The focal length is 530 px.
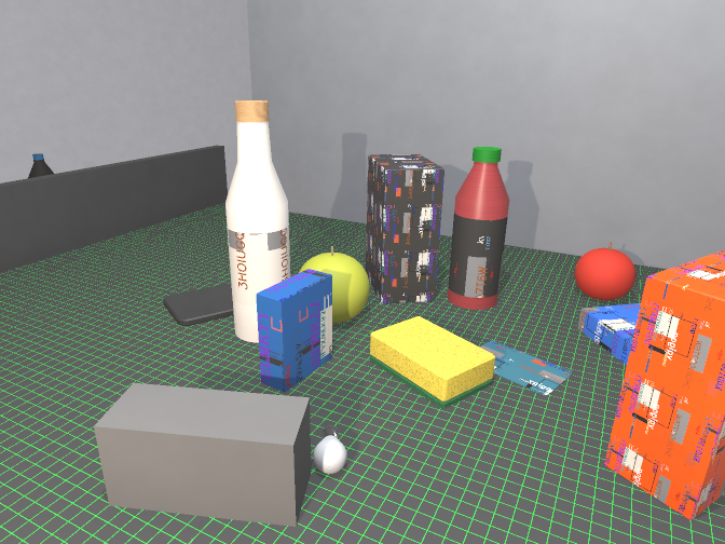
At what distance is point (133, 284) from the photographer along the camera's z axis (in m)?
0.670

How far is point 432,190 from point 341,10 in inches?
22.53

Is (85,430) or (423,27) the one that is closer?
(85,430)

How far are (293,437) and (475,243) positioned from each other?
1.159ft

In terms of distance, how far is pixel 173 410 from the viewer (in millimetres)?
327

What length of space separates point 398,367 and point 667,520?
0.220m

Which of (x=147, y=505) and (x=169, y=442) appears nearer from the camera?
(x=169, y=442)

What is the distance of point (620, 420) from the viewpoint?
14.28 inches

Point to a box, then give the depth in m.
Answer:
(404, 227), 0.598 m

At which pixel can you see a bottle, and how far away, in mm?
[478,233], 587 mm

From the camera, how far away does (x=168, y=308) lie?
1.939ft

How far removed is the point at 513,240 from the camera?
98.0 centimetres

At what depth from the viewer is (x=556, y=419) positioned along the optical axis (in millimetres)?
429

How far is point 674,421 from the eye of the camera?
332 mm

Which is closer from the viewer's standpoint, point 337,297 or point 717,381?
point 717,381

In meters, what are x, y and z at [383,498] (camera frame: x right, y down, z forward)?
(0.014, 0.147, 0.346)

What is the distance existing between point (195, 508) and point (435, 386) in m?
0.204

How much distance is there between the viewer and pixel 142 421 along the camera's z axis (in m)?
0.317

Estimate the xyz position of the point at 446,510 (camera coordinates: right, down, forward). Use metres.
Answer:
(0.053, 0.151, 0.338)
